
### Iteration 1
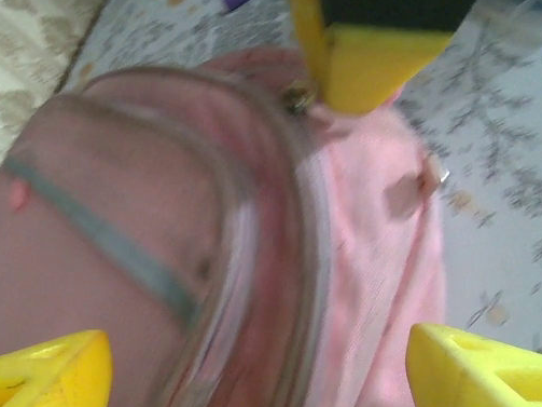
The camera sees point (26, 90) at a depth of 537 millimeters.
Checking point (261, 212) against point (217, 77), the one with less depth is point (261, 212).
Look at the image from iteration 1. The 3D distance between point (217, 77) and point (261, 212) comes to 65 millimeters.

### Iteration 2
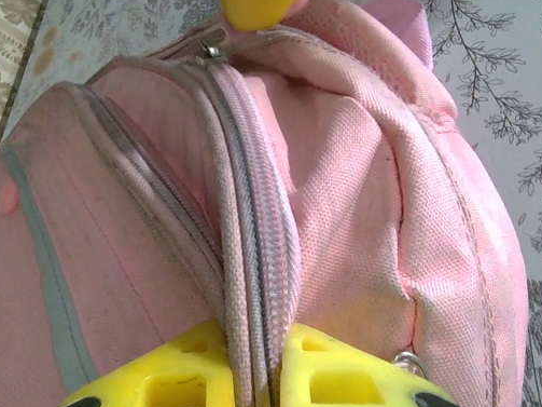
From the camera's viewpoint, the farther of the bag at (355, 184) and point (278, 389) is the bag at (355, 184).
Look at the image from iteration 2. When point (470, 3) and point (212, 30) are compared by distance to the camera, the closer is point (212, 30).
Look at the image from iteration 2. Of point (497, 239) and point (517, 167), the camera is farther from point (517, 167).
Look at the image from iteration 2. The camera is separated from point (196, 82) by 114 millimeters.
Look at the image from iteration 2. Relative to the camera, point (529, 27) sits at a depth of 218 millimeters.
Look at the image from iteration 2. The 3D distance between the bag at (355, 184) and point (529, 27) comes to 178 millimeters.
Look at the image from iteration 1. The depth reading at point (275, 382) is 118 millimeters.
